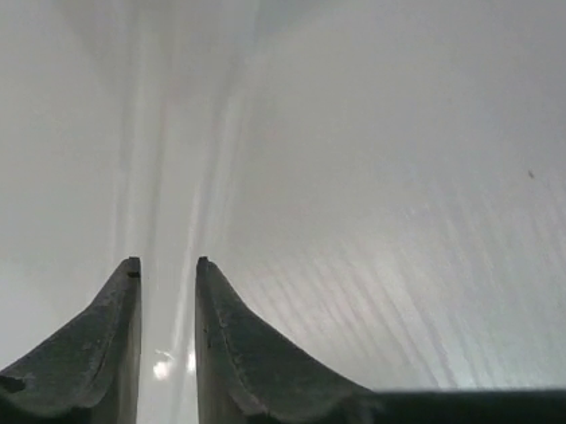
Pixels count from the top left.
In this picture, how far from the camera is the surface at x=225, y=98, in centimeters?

~18.1 centimeters

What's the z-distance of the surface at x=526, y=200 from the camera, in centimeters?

~19.0 centimeters

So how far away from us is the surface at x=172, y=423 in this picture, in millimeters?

~256 millimeters

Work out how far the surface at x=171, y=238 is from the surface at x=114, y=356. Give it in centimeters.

~12.6 centimeters

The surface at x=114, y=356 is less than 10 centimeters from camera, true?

yes

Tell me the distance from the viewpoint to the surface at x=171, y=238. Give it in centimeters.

~20.8 centimeters

